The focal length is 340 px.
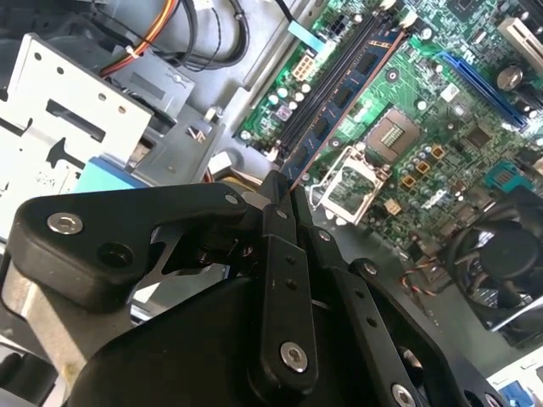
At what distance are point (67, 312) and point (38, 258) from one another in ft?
0.038

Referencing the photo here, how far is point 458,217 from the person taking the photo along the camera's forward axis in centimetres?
35.2

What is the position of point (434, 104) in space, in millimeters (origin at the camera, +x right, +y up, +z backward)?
(147, 88, -298)

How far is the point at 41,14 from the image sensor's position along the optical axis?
19.4 centimetres

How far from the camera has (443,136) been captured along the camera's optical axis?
31.2 cm

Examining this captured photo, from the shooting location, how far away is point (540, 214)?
0.831 feet

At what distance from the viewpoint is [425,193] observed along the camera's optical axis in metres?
0.333

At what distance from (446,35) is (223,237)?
10.73 inches

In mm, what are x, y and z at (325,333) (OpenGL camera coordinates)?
(13, -32, -81)

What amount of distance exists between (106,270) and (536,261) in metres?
0.283

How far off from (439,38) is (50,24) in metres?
0.282

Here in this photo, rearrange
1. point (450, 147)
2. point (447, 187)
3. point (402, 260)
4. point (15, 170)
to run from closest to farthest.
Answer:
point (15, 170) → point (450, 147) → point (447, 187) → point (402, 260)

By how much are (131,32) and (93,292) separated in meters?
0.226

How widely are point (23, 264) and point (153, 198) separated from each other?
0.107 ft

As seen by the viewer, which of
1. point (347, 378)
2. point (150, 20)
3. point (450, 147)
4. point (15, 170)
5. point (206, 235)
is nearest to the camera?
point (347, 378)

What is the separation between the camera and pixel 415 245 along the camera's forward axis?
1.183 ft

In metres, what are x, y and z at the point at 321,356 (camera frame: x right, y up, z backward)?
(0.011, -0.034, -0.074)

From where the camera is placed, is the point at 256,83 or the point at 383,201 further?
the point at 383,201

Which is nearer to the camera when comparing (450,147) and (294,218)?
(294,218)

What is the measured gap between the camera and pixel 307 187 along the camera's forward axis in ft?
1.105

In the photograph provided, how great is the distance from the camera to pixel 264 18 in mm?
280

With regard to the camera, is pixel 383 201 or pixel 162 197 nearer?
pixel 162 197

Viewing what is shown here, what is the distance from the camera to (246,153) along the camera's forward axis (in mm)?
333
